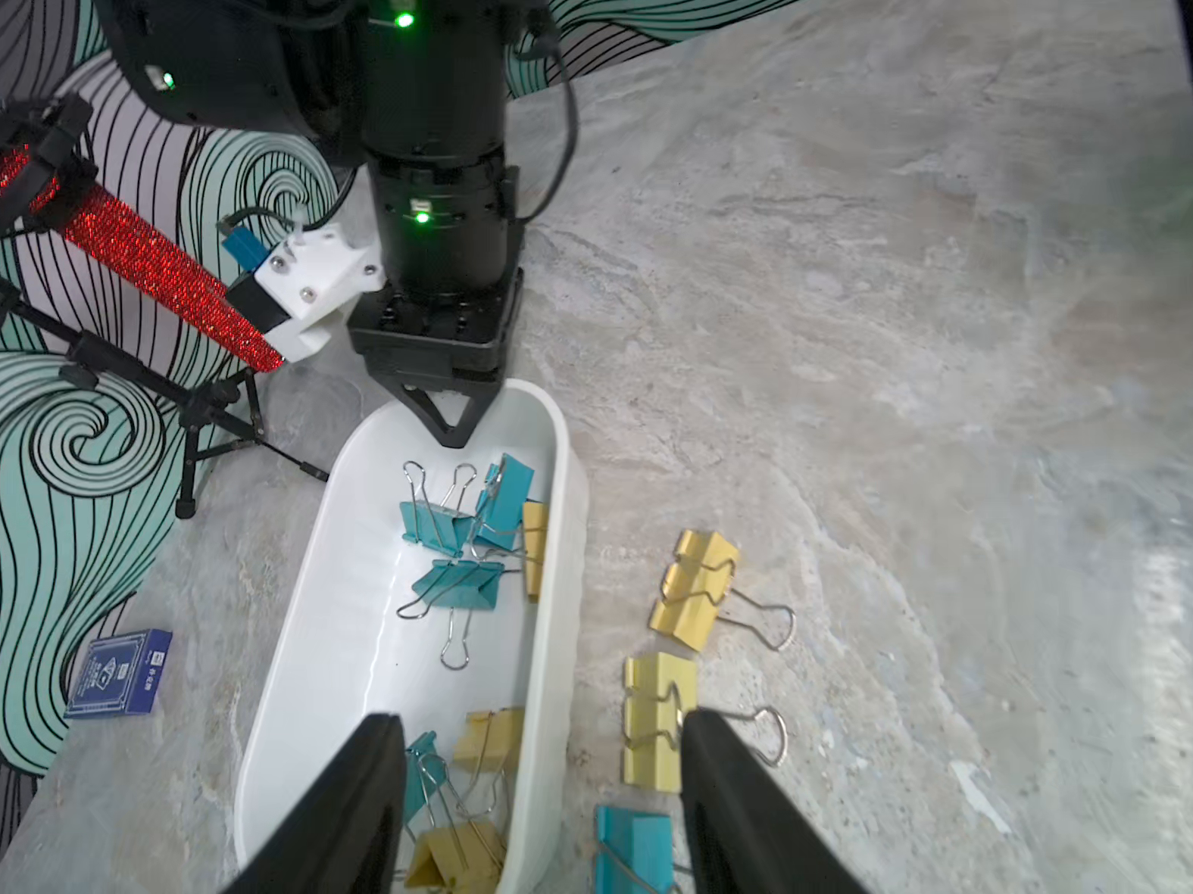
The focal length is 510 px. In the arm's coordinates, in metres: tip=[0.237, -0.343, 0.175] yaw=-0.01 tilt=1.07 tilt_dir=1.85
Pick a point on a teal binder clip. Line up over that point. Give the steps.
Teal binder clip: at (637, 867)
Spot straight below the gripper: (717, 755)
Error right in the picture ≈ -0.034 m
Error up in the picture ≈ -0.036 m
Picture right, in the arm's axes = (cos(yaw), sin(yaw)) = (cos(-0.01), sin(-0.01)) = (1.000, -0.010)
Picture up, in the arm's axes = (-sin(yaw), cos(yaw)) = (0.010, 1.000)
Move = error right × picture right + error up × picture up = -0.034 × (1.000, -0.010) + (-0.036) × (0.010, 1.000) = (-0.034, -0.036) m
Target = tip + move = (0.237, -0.343) + (-0.034, -0.036) = (0.203, -0.379) m
Length of the move = √((-0.034)² + (-0.036)²) = 0.050 m
Lined up before moving (within 0.02 m)? 0.050 ≥ 0.02, so no
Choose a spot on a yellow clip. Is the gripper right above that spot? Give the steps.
Yellow clip: at (657, 674)
Spot straight below the gripper: (717, 755)
Error right in the picture ≈ -0.015 m
Error up in the picture ≈ 0.029 m
Picture right, in the arm's axes = (cos(yaw), sin(yaw)) = (cos(-0.01), sin(-0.01)) = (1.000, -0.010)
Picture up, in the arm's axes = (-sin(yaw), cos(yaw)) = (0.010, 1.000)
Move = error right × picture right + error up × picture up = -0.015 × (1.000, -0.010) + 0.029 × (0.010, 1.000) = (-0.015, 0.029) m
Target = tip + move = (0.237, -0.343) + (-0.015, 0.029) = (0.222, -0.314) m
Length of the move = √((-0.015)² + 0.029²) = 0.033 m
Lined up (within 0.02 m)? 0.033 ≥ 0.02, so no
